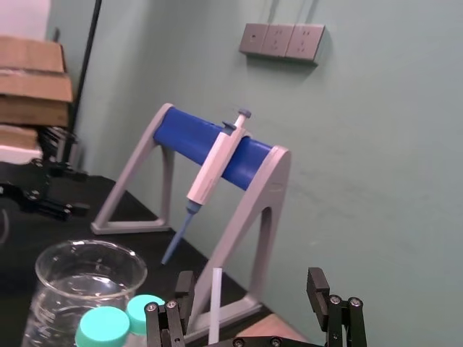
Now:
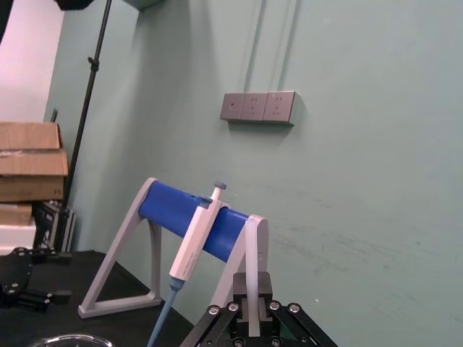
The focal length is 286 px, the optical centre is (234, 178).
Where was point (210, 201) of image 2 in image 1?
[234, 128]
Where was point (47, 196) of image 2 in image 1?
[51, 121]
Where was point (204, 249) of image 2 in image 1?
[223, 176]
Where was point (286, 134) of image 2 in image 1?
[309, 73]
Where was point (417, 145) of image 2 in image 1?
[449, 96]
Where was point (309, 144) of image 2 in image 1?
[332, 87]
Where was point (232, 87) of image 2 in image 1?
[255, 17]
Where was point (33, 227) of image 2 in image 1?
[38, 151]
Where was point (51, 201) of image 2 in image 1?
[55, 127]
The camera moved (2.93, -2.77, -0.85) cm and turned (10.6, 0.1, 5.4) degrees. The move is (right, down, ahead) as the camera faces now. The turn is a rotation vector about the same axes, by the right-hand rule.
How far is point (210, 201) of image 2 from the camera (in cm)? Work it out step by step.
Same point in image 1: (234, 128)
Lens distortion: small
With the camera's turn undone = (234, 128) rotated by (-10.6, -0.1, -5.4) degrees = (231, 182)
Shift in x = 231 - 210 = 21 px
Pixels from centre = 231 - 234 = -3 px
Depth = (focal length × move right - pixels from centre × move ahead) / shift = (286 × 2.93 - (-3) × (-0.85)) / 21 = (837.98 - 2.55) / 21 = 835.43 / 21 = 39.8 cm
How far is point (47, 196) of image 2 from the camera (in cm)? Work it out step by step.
Same point in image 1: (51, 121)
Lens distortion: small
With the camera's turn undone = (51, 121) rotated by (-10.6, -0.1, -5.4) degrees = (51, 192)
Shift in x = 51 - 47 = 4 px, too small to triangulate
Depth by eye ≈ 167.4 cm
